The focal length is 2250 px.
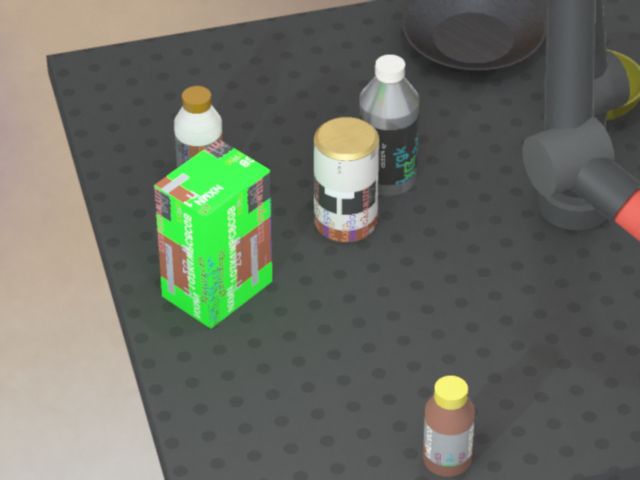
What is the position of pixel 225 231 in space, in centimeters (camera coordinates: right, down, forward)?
(-9.2, -0.8, 219.8)

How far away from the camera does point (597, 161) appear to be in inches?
82.52

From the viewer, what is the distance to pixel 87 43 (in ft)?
12.125

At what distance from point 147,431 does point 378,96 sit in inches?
35.66

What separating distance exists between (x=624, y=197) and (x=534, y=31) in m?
0.538

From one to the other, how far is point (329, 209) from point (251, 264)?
11.3 cm

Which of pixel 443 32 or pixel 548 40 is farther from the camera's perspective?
pixel 443 32

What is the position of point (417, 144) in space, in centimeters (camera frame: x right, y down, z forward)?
(10.3, -10.1, 239.2)

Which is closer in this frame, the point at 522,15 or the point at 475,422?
the point at 475,422

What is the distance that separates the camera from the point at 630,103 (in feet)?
8.068

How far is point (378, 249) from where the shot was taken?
2348 mm

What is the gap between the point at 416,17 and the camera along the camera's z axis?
2604 millimetres

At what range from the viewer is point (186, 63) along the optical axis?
2.570m

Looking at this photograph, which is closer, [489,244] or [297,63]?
[489,244]

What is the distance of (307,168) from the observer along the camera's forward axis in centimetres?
243.9

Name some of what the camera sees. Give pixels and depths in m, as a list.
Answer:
- plate [475,31]: 2.605 m
- can [346,179]: 2.289 m

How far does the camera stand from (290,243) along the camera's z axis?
7.725 feet

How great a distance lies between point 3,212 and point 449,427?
1.469m
